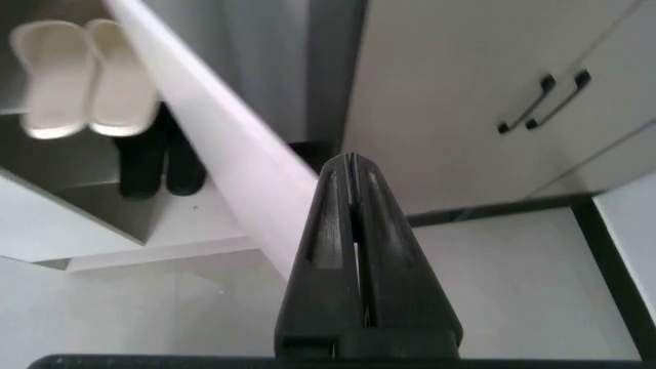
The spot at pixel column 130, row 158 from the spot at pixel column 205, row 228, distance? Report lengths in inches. About 11.6 inches, straight-line.
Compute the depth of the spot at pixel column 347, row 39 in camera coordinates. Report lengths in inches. Roughly 13.2 inches from the viewpoint.
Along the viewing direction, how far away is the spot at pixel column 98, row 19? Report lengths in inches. I'd say 16.6 inches.
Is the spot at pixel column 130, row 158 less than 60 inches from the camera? Yes
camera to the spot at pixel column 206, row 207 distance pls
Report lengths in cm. Around 88.4 centimeters.
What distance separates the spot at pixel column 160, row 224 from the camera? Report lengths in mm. 864 millimeters, roughly.
